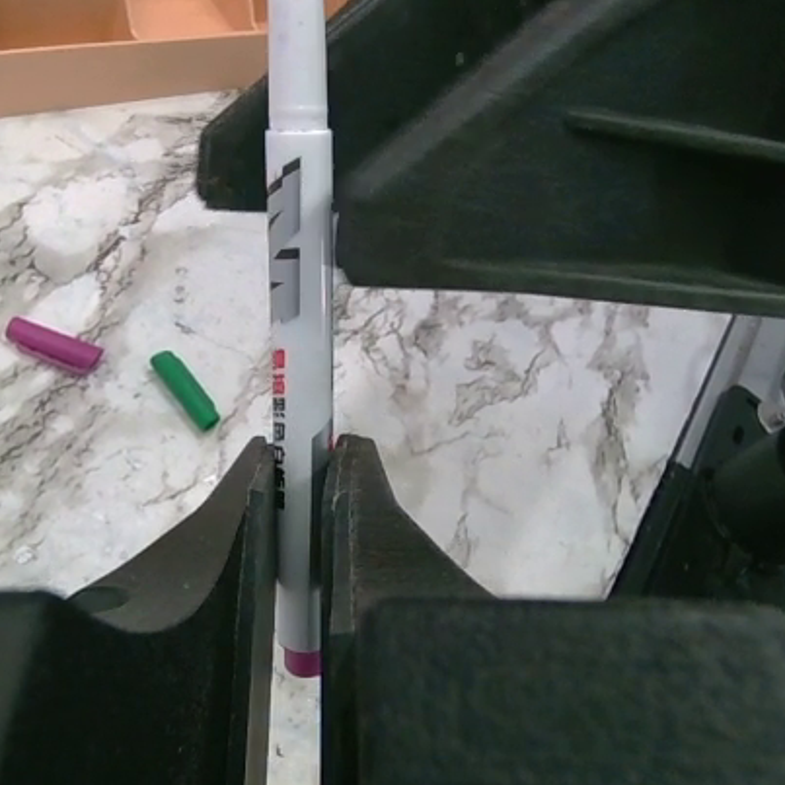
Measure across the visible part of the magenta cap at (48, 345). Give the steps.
Real size ≈ 4.2 cm
Endpoints: (6, 330), (95, 363)
Size in pixels = sqrt((95 - 6)^2 + (363 - 330)^2) = 95 px
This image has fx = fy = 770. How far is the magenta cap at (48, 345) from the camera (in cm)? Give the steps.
Depth = focal length * real size / size in pixels = 770 * 4.2 / 95 = 34.0 cm
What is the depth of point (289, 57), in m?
0.106
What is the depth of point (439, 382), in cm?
41.9
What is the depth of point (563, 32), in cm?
9.7
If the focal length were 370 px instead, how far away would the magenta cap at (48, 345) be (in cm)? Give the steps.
Depth = focal length * real size / size in pixels = 370 * 4.2 / 95 = 16.4 cm
